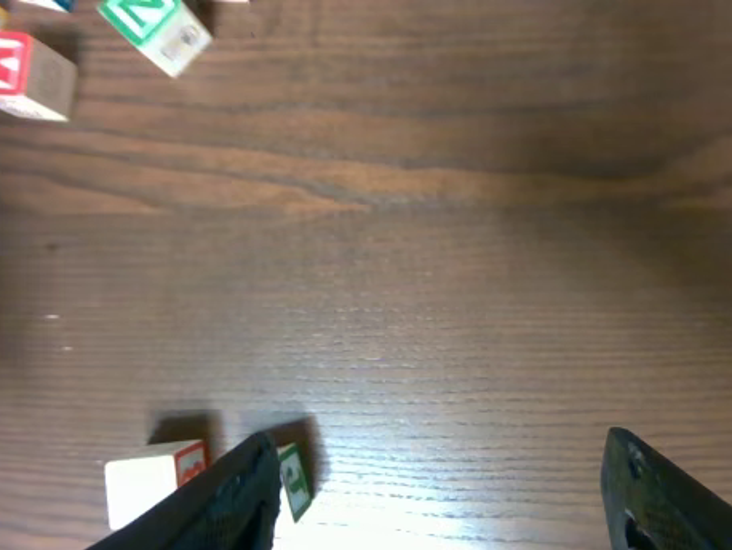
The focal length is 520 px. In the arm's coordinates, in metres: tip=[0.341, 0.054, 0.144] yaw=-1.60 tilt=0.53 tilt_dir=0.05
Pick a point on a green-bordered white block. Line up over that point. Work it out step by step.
Green-bordered white block: pixel (293, 472)
Spot straight below the gripper: (446, 391)
Offset right in the picture ≈ -0.069 m
Offset up in the picture ≈ -0.036 m
Picture right, in the arm's axes = (cos(yaw), sin(yaw)) = (cos(-1.60), sin(-1.60)) = (-0.029, -1.000)
Picture up, in the arm's axes = (-sin(yaw), cos(yaw)) = (1.000, -0.029)
Move = offset right · picture right + offset up · picture up = -0.069 · (-0.029, -1.000) + (-0.036) · (1.000, -0.029) = (-0.034, 0.070) m
New position = tip + move = (0.341, 0.054) + (-0.034, 0.070) = (0.307, 0.124) m
Distance to move = √((-0.034)² + 0.070²) = 0.078 m
Lined up before the move (within 0.02 m)? 0.078 ≥ 0.02, so no
